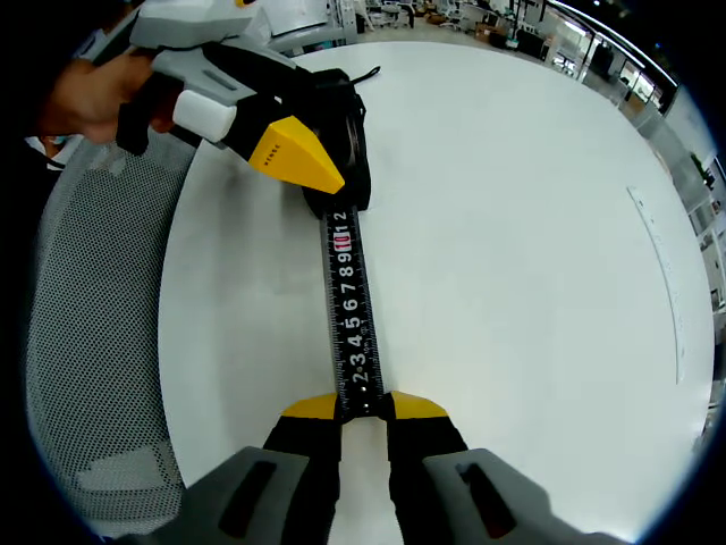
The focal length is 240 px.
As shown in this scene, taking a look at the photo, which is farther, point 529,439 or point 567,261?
point 567,261

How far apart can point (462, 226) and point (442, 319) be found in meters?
0.067

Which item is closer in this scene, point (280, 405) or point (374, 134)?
point (280, 405)

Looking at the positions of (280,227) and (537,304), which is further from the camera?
(280,227)

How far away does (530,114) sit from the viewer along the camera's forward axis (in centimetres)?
20.3

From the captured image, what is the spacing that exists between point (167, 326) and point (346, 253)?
16.5 centimetres

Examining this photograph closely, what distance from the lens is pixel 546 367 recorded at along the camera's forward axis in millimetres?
119

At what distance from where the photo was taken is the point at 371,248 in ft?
0.504

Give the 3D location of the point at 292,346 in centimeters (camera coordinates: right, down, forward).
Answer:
(-4.5, 4.0, 13.7)

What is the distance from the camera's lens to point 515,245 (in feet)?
0.483

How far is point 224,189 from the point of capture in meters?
0.186

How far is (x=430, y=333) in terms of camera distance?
0.134 m

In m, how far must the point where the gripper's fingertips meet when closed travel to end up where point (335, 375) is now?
0.024

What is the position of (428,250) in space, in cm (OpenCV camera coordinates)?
(4.0, -2.0, 15.0)

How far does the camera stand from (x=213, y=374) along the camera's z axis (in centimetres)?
13.4

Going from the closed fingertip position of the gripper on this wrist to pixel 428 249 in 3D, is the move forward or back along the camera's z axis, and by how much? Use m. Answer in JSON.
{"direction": "forward", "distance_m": 0.025}

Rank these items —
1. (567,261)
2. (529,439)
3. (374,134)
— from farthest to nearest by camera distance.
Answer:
(374,134), (567,261), (529,439)

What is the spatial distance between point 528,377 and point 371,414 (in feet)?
0.332

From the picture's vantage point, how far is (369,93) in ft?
0.716

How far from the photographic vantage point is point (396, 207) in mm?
162

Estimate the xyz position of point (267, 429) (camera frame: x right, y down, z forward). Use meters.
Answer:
(-0.063, 0.094, 0.121)

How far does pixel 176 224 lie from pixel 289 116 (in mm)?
178

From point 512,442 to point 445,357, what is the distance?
0.258 ft

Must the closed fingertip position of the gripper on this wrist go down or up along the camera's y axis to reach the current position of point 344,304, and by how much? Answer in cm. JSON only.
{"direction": "up", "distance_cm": 4.9}

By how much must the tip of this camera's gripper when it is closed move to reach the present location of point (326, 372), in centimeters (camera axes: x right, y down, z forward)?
(-2.8, -0.8, 0.6)

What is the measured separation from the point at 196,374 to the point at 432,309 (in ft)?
0.563

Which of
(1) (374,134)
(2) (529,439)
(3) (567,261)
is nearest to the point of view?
(2) (529,439)
